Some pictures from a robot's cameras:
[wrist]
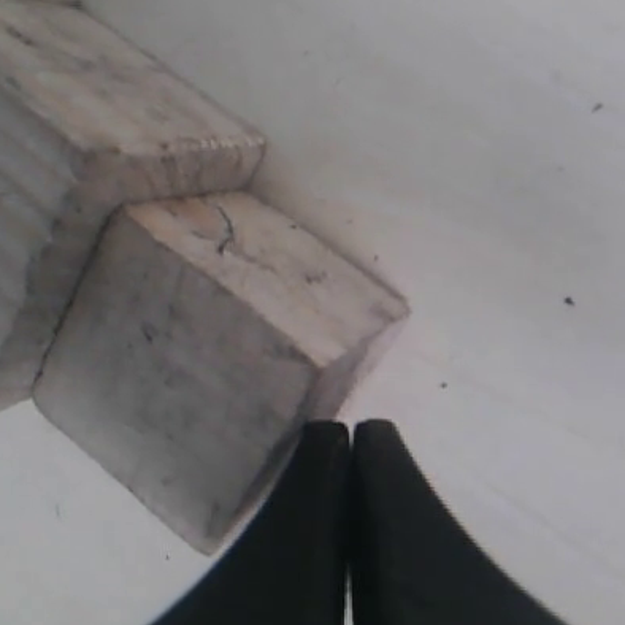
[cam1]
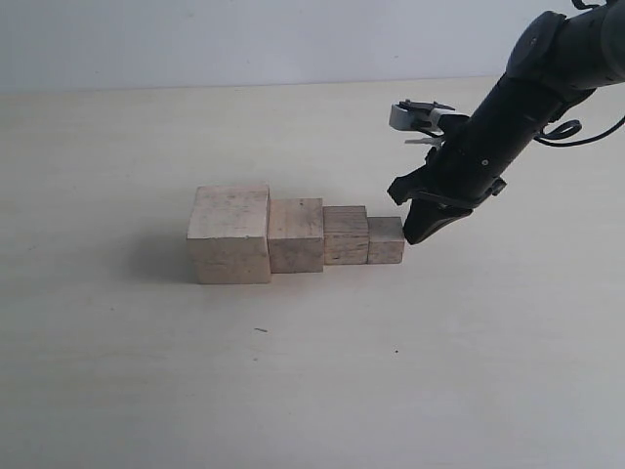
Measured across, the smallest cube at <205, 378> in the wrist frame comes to 39 mm.
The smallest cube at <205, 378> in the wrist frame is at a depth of 110 mm.
